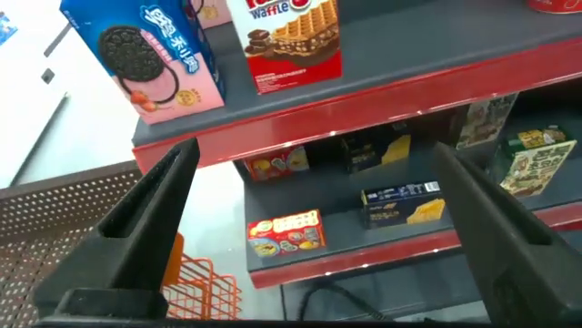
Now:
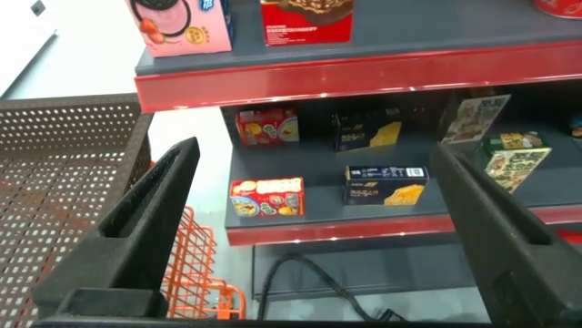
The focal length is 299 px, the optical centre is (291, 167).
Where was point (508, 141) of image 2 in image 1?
[528, 140]
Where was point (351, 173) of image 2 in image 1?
[367, 197]
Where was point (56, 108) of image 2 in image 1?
[64, 187]
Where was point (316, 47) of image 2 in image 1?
[309, 88]
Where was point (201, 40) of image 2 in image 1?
[192, 101]
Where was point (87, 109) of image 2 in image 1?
[93, 183]
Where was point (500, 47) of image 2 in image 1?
[502, 56]
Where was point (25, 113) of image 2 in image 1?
[34, 196]
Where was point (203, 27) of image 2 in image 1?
[192, 89]
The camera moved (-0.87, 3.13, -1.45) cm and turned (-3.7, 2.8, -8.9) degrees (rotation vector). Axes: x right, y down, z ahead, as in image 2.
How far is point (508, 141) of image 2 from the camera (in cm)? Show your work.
Same point in image 1: (528, 140)
Lens distortion: small
Without the rotation = (528, 140) rotated by (3.7, -2.8, 8.9) degrees = (509, 157)
Disparity in y = 157 - 141 = 16 px
Pixels from centre = 157 - 167 = -10 px
Depth = (focal length * move down - pixels from centre * move ahead) / disparity = (299 * 3.13 - (-10) * (-1.45)) / 16 = (935.87 - 14.5) / 16 = 921.37 / 16 = 57.6 cm
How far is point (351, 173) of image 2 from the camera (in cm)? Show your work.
Same point in image 1: (367, 197)
Lens distortion: small
Without the rotation = (367, 197) rotated by (3.7, -2.8, 8.9) degrees = (347, 188)
Disparity in y = 188 - 173 = 15 px
Pixels from centre = 188 - 167 = 21 px
Depth = (focal length * move down - pixels from centre * move ahead) / disparity = (299 * 3.13 - 21 * (-1.45)) / 15 = (935.87 - (-30.45)) / 15 = 966.32 / 15 = 64.4 cm
